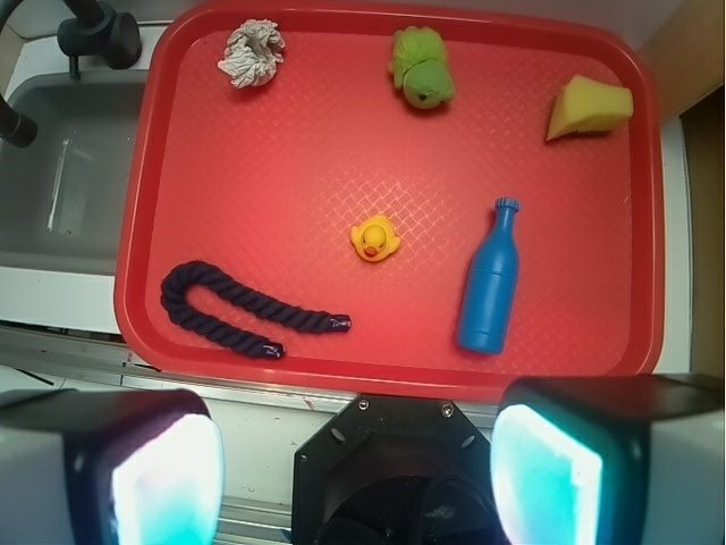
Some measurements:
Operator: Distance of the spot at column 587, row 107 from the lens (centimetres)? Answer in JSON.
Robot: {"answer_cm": 26.6}
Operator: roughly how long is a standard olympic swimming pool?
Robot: an olympic swimming pool is 50 metres long.
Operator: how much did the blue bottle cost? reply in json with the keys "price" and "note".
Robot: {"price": null, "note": "can't tell the price from a photo"}
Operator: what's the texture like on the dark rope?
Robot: it has a thick twisted texture, with strands wound around each other.
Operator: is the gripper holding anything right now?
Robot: no, there's nothing between its two fingers.
